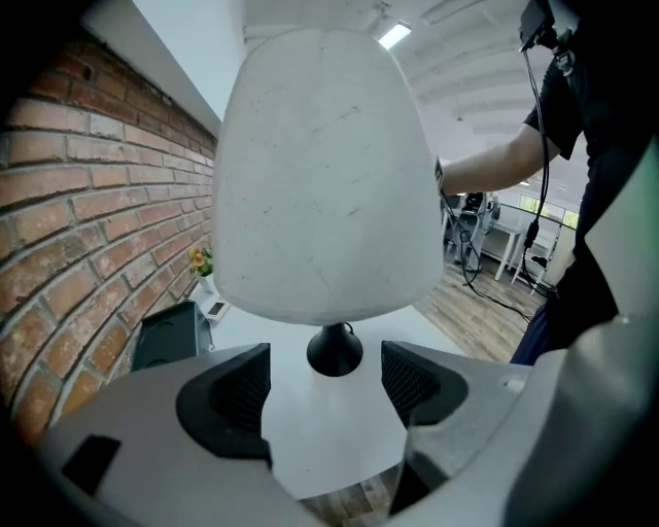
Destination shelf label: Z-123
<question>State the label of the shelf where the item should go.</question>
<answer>The item should go to the shelf labelled Z-123.</answer>
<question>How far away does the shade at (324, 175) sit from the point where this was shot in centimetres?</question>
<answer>Approximately 6.5 cm.</answer>
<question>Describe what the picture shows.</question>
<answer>A gripper faces a white-shaded lamp with a dark base on a white table, beside a brick wall, with a person in dark clothing on the right.</answer>
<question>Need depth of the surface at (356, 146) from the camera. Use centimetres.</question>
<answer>The camera is 6.4 cm from the surface at (356, 146).</answer>
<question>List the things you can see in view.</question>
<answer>Lamp, white table, brick wall, dark tray, flowers, person, cables, gripper</answer>
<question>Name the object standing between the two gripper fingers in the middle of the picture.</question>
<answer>A table lamp</answer>
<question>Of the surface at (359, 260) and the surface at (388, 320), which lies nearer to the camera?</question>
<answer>Looks like the surface at (359, 260).</answer>
